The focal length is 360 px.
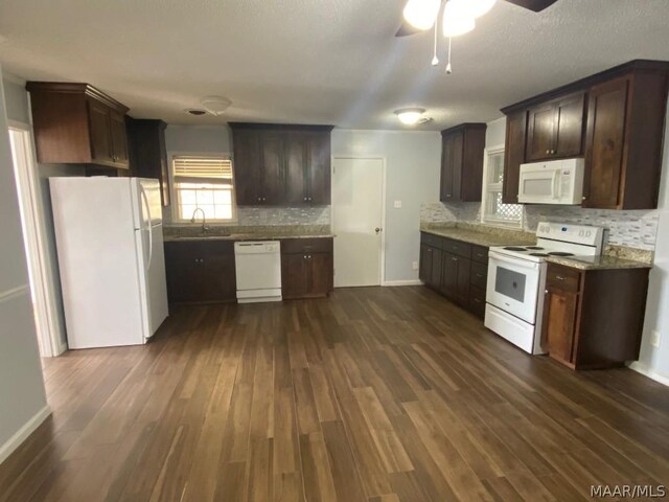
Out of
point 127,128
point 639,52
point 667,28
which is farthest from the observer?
point 127,128

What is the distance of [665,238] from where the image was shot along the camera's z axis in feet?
9.02

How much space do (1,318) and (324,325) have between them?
2690 mm

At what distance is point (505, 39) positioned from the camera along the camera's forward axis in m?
2.18

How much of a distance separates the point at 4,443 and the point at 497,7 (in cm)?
353

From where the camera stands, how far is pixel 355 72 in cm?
276

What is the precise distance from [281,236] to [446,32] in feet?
11.9

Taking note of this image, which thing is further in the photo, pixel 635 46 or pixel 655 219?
pixel 655 219

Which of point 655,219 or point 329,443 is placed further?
point 655,219

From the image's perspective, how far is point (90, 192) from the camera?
10.5ft

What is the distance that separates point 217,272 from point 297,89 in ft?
8.52

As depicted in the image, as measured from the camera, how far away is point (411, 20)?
1.50 m

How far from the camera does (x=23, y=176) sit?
9.76 ft

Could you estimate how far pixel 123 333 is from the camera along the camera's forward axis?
11.4 ft

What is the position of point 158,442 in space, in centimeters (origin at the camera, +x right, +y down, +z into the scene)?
(-104, 113, 212)

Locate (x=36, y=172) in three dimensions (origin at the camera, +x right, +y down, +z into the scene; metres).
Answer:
(-2.53, -0.67, 3.03)

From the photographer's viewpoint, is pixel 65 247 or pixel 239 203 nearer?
pixel 65 247

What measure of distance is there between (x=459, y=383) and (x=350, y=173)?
347 cm

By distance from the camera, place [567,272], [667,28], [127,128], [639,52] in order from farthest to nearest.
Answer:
1. [127,128]
2. [567,272]
3. [639,52]
4. [667,28]

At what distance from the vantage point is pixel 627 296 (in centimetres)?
292

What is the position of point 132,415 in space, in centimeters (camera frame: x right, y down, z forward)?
(-134, 109, 238)

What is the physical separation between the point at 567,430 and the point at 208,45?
3.29 meters

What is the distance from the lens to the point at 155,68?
2.67 m
